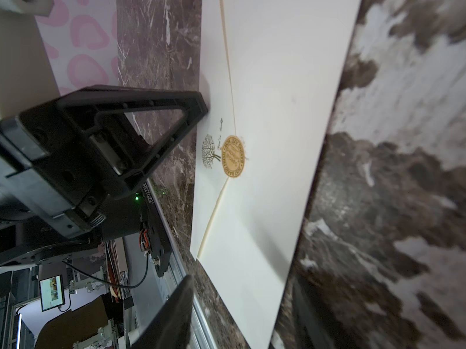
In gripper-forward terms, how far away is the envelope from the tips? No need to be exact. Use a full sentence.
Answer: Moving straight along its axis, the tool tip reaches the level of the envelope after 43 millimeters.
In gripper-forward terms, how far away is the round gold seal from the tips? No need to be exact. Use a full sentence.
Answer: Moving straight along its axis, the tool tip reaches the level of the round gold seal after 56 millimeters.
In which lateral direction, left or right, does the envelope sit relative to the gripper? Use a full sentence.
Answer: Compared with the jaws, the envelope is off to the right.
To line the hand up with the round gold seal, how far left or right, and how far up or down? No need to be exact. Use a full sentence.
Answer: The horizontal and vertical correction to target the round gold seal is 7 millimeters left and 46 millimeters up.
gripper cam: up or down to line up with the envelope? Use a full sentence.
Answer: In the gripper's camera frame, the direction toward the envelope is up.
